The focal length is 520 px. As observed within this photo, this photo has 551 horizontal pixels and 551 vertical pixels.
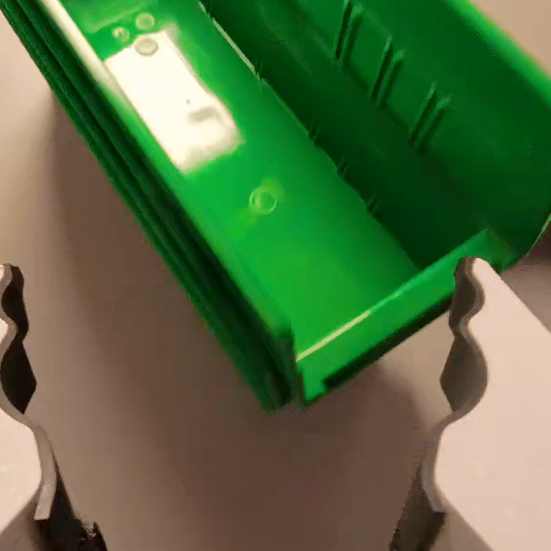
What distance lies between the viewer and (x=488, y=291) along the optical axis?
0.380 feet

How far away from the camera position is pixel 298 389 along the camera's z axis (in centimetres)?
15.1

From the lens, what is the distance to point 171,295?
32.9 centimetres

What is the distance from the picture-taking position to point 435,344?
13.20 inches

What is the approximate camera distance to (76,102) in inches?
7.82

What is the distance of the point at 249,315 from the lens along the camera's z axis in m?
0.143

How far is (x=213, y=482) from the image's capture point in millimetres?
298

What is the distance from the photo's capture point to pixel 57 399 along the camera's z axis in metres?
0.303

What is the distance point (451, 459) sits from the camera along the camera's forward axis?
0.076 metres

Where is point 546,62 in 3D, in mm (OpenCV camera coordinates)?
(195, -152, 407)
